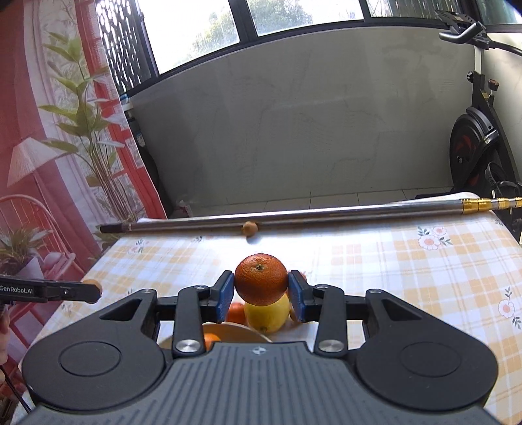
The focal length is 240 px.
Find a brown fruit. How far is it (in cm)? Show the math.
Location: (261, 276)
Edge pixels: (261, 253), (261, 306)
Span in pixels = 306 − 253 = 53 px
True span ≈ 3.1 cm
Distance = focal length × true span / span in pixels = 240 × 3.1 / 53 = 14.0 cm
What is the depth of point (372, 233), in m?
0.39
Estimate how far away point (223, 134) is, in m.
1.45
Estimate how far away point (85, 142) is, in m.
0.74
